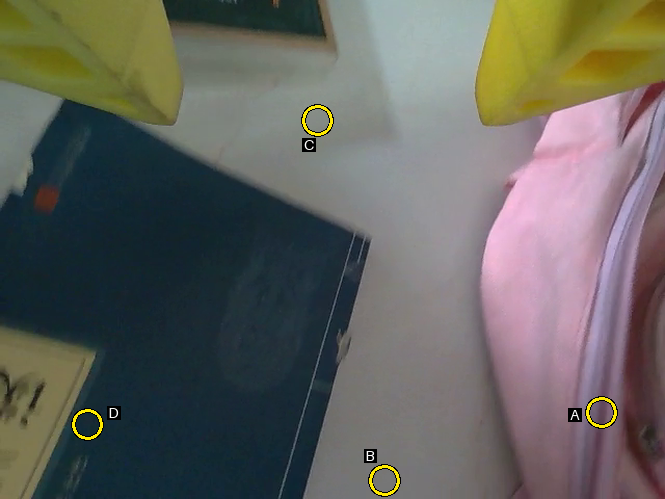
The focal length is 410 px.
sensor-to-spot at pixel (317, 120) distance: 20.0 cm
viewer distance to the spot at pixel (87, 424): 13.1 cm
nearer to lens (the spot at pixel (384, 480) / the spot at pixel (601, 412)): the spot at pixel (601, 412)
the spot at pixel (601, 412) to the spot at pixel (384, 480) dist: 9.1 cm
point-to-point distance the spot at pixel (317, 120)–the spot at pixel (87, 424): 15.6 cm
